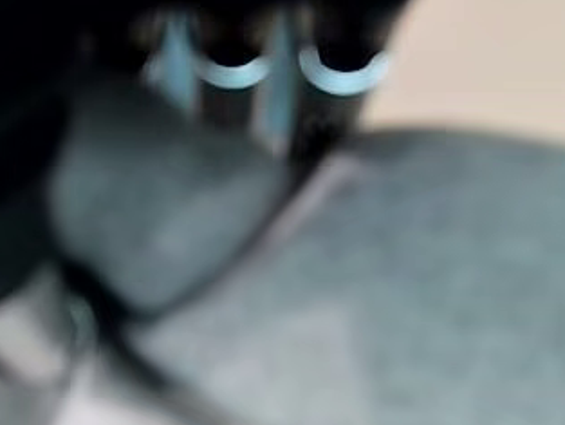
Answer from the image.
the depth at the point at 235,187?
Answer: 3.7 in
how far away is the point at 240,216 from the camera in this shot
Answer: 3.8 in
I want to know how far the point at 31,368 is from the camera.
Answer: 3.6 in
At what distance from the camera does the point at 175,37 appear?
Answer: 3.6 in
